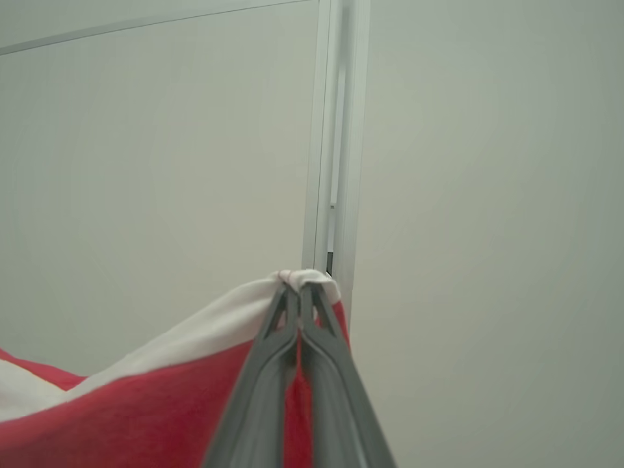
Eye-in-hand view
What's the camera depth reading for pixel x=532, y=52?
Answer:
Approx. 457 millimetres
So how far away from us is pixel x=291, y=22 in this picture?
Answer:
Approx. 559 millimetres
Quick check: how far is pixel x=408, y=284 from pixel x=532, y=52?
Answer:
Approx. 356 millimetres
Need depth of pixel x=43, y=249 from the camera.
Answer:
Approx. 616 millimetres
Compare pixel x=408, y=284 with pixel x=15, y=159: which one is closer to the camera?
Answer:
Pixel x=408, y=284
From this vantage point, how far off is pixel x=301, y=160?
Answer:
Approx. 515 millimetres
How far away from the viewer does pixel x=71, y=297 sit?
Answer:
Approx. 582 millimetres
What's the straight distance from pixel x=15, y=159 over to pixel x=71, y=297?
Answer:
Approx. 336 millimetres
